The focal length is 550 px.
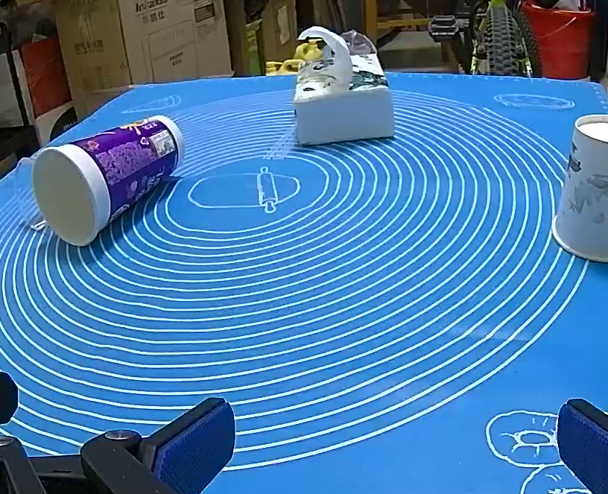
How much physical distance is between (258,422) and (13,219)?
373mm

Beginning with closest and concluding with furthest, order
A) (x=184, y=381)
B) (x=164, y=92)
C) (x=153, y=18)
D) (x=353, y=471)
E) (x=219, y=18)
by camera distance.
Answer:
(x=353, y=471), (x=184, y=381), (x=164, y=92), (x=153, y=18), (x=219, y=18)

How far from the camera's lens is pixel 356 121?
19.82 inches

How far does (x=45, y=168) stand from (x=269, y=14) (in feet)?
4.945

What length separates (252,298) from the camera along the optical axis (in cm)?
33.3

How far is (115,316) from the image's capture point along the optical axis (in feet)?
1.108

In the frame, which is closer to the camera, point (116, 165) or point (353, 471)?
point (353, 471)

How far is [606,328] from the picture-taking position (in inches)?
10.36

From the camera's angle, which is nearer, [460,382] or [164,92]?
[460,382]

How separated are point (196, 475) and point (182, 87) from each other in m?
0.742

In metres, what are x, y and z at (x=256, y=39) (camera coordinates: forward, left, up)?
(1.680, 0.167, 0.652)

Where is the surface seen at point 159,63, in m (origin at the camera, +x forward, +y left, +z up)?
(1.258, 0.358, 0.435)

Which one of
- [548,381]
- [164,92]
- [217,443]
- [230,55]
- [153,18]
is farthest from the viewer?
[230,55]

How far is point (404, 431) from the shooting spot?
0.763 ft

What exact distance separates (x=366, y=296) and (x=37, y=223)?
32.5 centimetres

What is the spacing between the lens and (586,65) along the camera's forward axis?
6.476ft

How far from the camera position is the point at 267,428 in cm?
24.6

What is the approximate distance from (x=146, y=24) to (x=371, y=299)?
110.5 cm

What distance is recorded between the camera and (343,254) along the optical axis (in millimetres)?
357

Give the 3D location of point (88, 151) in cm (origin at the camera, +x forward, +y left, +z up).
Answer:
(39.7, 16.5, 7.2)

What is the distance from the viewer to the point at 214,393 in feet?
0.886

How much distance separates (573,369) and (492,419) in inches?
2.10
